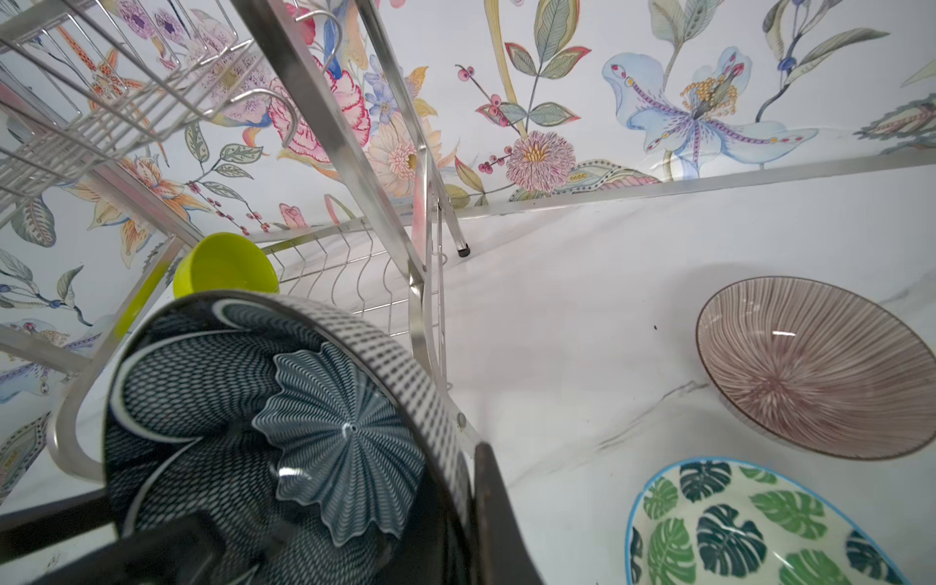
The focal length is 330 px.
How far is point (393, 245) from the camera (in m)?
0.192
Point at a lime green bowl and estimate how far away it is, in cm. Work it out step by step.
Location: (225, 266)
Opposite edges: (178, 267), (270, 261)
Apparent size = sqrt((270 - 178)^2 + (267 - 261)^2) = 92 px
Actual size: about 10.2 cm
Distance from the camera = focal length * actual size / apparent size = 330 * 10.2 / 92 = 36.6 cm
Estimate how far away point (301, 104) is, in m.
0.132
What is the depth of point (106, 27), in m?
0.408
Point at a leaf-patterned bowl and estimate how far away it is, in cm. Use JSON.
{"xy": [750, 532], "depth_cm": 20.1}
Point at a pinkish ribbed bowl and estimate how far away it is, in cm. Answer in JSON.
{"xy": [810, 369], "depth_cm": 23.6}
